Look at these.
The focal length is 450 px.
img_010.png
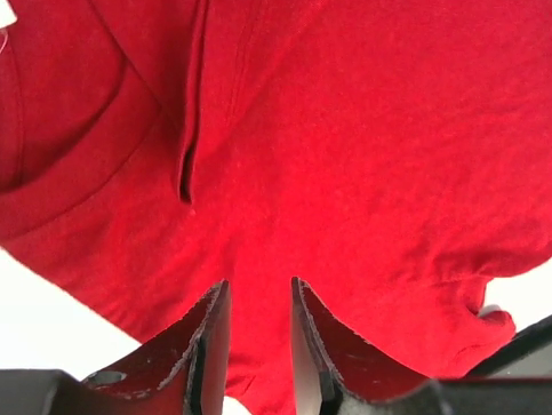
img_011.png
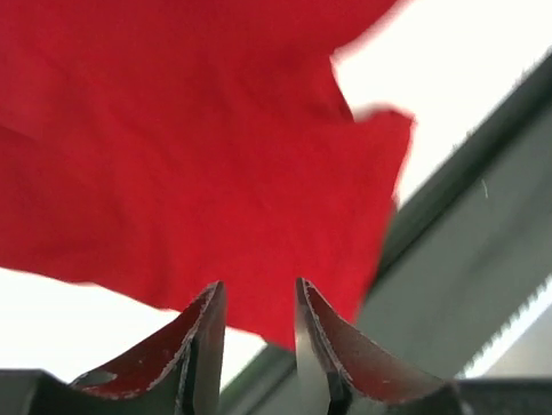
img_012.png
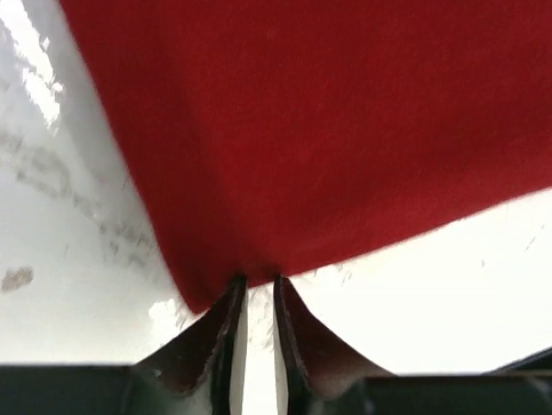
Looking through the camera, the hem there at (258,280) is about 15 cm away.
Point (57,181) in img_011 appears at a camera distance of 26 cm.
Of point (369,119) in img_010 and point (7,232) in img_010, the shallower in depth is point (7,232) in img_010.
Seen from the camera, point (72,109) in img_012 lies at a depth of 11 cm.
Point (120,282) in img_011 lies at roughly 28 cm from the camera.
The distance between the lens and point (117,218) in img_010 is 19 cm.
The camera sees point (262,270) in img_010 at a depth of 24 cm.
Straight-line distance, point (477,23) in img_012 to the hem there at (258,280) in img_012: 10 cm.
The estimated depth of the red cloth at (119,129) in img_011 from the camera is 27 cm.
